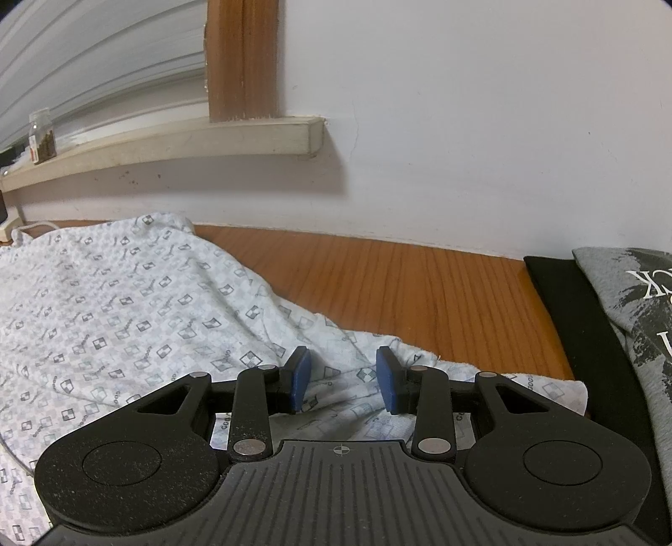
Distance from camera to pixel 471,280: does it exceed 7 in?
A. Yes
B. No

A

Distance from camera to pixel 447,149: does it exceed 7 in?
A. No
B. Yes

B

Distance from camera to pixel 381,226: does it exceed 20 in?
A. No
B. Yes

A

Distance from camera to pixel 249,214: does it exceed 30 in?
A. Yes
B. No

B

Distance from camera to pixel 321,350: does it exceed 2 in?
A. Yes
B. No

A

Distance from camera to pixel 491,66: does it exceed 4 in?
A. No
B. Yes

B

